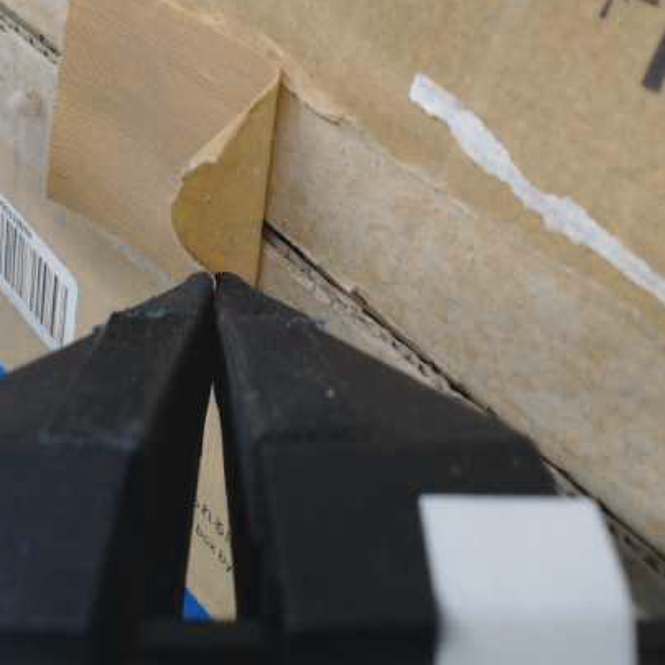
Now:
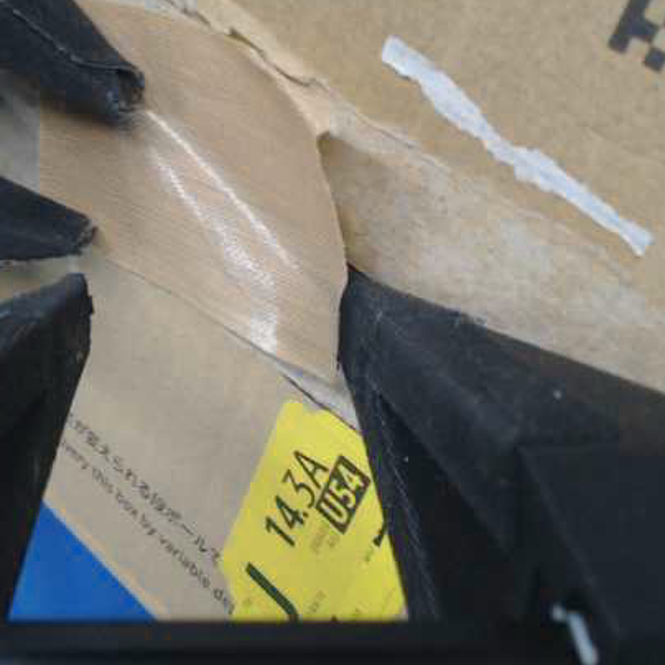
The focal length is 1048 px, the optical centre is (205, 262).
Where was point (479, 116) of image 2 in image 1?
[508, 159]
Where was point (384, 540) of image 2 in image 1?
hidden
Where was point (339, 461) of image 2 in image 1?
hidden
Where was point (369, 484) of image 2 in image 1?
hidden
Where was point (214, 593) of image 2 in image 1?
hidden
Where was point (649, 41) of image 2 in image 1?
out of view
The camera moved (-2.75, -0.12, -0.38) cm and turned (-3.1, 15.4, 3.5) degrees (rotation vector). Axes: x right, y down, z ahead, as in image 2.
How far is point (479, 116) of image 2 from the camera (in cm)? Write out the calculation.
Match in image 1: (508, 159)
Lens distortion: small
With the camera's turn undone = (508, 159) rotated by (3.1, -15.4, -3.5) degrees = (211, 97)
Shift in x = 211 - 479 = -268 px
Pixels from centre = 211 - 205 = 6 px
Depth = (focal length · move right - pixels from centre · move ahead) / shift = (1048 · (-2.75) - 6 · (-0.38)) / (-268) = (-2882 - (-2.28)) / (-268) = -2879.72 / (-268) = 10.7 cm
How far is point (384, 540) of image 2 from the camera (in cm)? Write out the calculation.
Match in image 1: hidden, so can't triangulate
Depth by eye ≈ 13.2 cm
